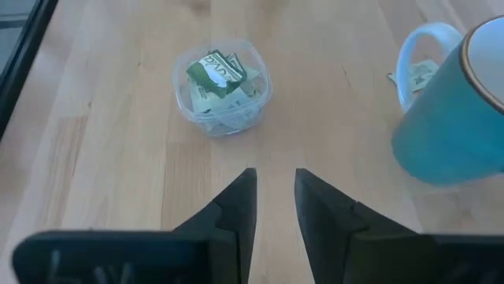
> If the gripper had to move its fingertip point to the mug, what x, y, z displacement in centimetres along the camera axes (x forward, y left, z up) would that be?
7.2, -13.2, 2.5
> Quick one: the green sachet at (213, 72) relative to the gripper fingertips, in centimetres, axes x forward, y left, z up?
13.1, 4.7, 8.4
